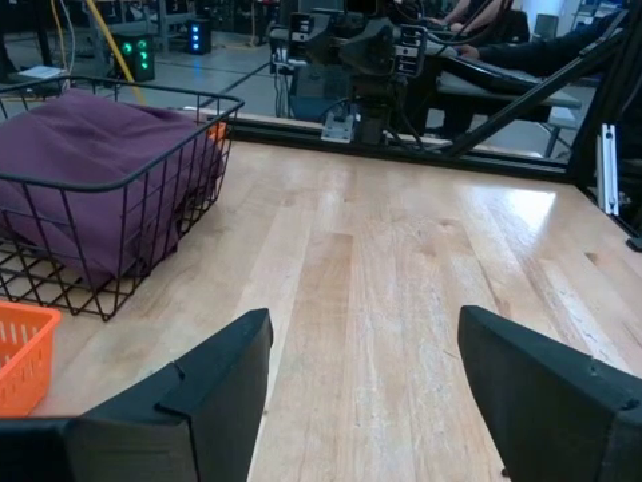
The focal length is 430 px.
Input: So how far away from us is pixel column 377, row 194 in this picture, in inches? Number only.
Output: 23.8
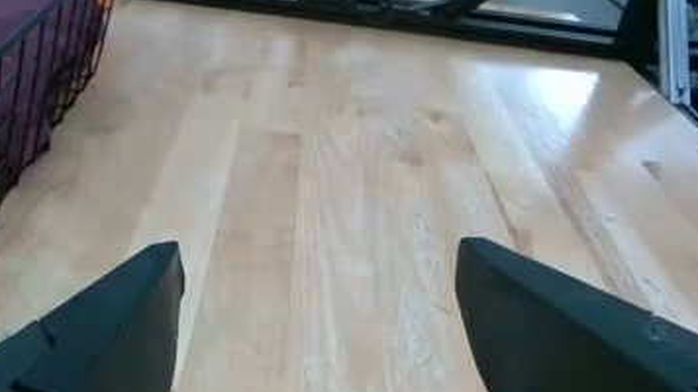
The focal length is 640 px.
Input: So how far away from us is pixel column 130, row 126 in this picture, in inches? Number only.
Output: 18.0
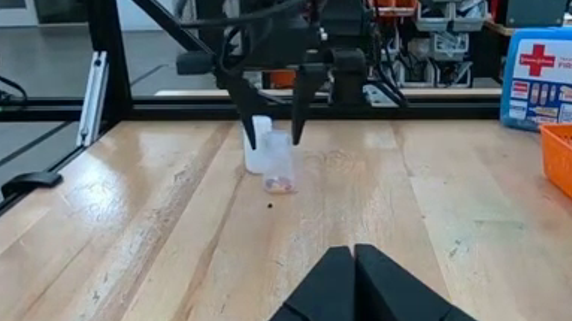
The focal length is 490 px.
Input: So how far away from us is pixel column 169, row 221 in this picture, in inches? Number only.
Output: 18.6
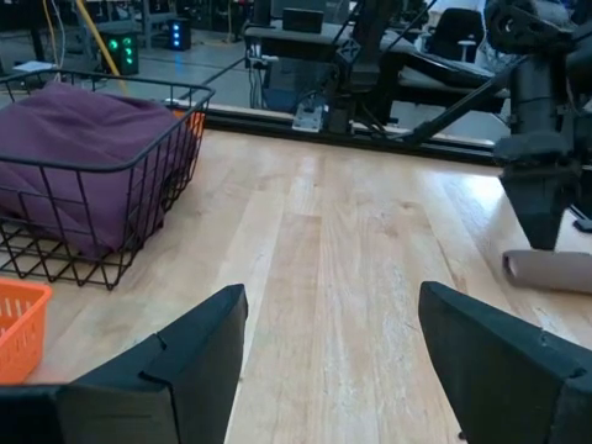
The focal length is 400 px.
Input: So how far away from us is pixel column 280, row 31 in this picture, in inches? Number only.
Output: 41.1
